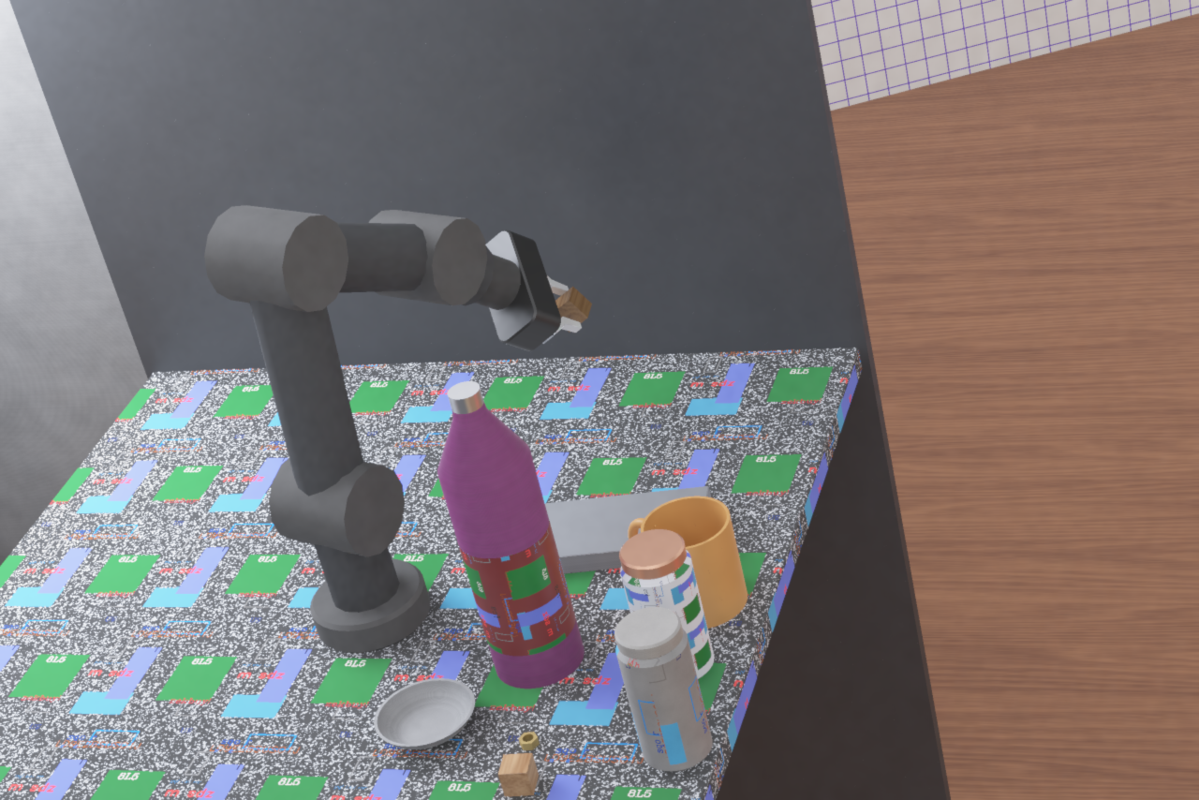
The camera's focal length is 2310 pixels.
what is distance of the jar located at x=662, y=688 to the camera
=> 2.00 m.
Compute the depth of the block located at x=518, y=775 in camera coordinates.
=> 2.05 m.
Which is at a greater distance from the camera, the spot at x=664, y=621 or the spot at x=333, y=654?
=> The spot at x=333, y=654.
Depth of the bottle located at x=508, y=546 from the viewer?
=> 2.11 m.
